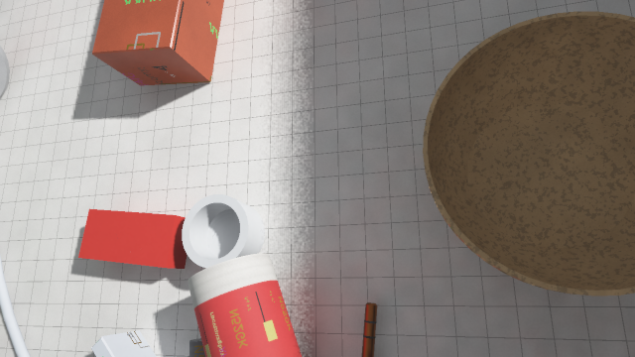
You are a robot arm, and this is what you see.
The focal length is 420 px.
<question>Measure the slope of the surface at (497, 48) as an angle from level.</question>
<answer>86°</answer>
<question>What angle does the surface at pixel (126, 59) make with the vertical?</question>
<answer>0°</answer>
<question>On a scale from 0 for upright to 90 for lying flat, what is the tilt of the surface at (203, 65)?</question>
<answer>0°</answer>
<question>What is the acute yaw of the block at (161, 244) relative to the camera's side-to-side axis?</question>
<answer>6°</answer>
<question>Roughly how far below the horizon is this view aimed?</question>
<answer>69°</answer>
